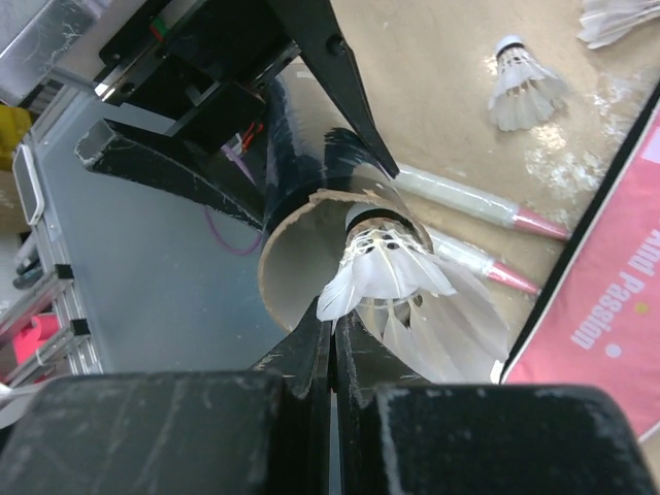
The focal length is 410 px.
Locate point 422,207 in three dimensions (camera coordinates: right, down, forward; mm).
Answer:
(88, -48, 426)

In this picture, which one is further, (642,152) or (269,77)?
(642,152)

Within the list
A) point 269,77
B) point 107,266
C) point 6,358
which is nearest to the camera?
point 269,77

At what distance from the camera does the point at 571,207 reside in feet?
1.187

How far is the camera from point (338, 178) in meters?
0.148

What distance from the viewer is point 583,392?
3.3 centimetres

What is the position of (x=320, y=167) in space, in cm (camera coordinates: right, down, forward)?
(-0.7, -3.4, 16.1)

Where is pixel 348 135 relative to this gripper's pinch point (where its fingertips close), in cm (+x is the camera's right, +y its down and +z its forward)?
(0.6, -7.8, 5.7)

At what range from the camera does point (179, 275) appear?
22.86 inches

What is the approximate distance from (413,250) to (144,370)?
0.600 meters

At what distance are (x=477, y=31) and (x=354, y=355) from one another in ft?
1.405

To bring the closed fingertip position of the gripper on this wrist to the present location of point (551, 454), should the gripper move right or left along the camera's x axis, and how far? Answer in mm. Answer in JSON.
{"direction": "right", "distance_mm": 17}

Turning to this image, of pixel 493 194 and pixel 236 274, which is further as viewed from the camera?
pixel 236 274

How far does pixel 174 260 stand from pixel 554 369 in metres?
0.496

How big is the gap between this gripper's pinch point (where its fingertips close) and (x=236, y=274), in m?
0.406

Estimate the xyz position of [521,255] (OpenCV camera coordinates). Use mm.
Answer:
(172, 1, 379)

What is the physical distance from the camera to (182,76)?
186 millimetres

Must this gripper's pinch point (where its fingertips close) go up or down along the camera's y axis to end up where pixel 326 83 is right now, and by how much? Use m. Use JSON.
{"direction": "up", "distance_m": 0.094}

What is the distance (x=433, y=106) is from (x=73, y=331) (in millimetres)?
651

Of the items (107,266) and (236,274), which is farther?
(107,266)

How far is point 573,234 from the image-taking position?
0.337 m

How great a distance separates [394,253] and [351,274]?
15 mm

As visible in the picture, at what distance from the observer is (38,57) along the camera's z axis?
10.1 centimetres

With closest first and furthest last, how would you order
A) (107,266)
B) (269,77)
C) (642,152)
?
(269,77)
(642,152)
(107,266)

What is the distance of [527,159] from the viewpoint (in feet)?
1.251

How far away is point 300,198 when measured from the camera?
143 millimetres

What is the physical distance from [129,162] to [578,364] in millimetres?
343
